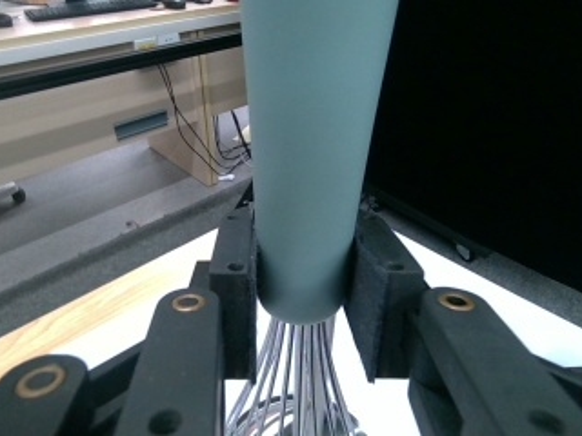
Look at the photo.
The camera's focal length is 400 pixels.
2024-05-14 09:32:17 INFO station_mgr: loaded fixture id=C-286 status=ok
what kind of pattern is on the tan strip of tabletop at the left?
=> wood grain
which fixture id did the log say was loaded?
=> The log says fixture C-286 was loaded.
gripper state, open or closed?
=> closed on an object
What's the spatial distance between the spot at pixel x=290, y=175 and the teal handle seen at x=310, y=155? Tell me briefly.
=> My estimate is 0.5 cm.
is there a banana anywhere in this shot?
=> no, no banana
